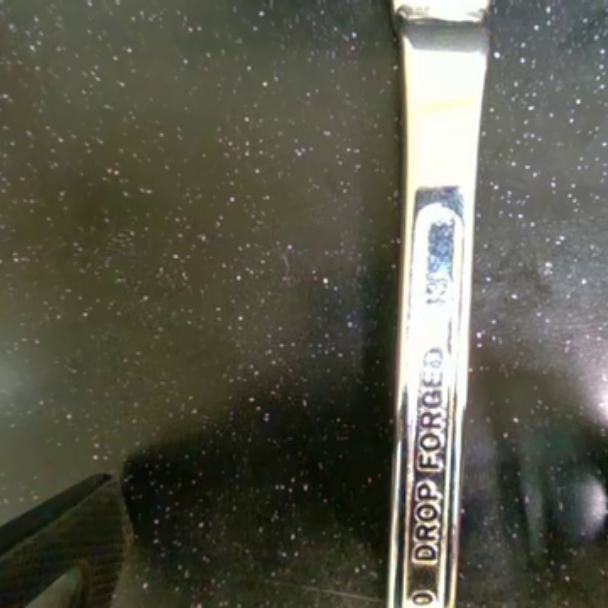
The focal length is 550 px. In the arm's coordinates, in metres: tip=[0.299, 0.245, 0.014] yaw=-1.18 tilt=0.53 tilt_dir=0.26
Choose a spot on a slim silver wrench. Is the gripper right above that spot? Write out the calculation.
Slim silver wrench: at (433, 450)
Going straight down, the gripper lands at: (380, 508)
Offset right in the image ≈ 0.009 m
Offset up in the image ≈ 0.011 m
Image right, in the arm's axes = (cos(yaw), sin(yaw)) = (cos(-1.18), sin(-1.18)) = (0.381, -0.925)
Image up, in the arm's axes = (-sin(yaw), cos(yaw)) = (0.925, 0.381)
Move = offset right × image right + offset up × image up = 0.009 × (0.381, -0.925) + 0.011 × (0.925, 0.381) = (0.014, -0.004) m
New position = tip + move = (0.299, 0.245) + (0.014, -0.004) = (0.313, 0.241) m
Length of the move = √(0.014² + (-0.004)²) = 0.015 m
Lined up (within 0.02 m)? 0.015 < 0.02, so yes
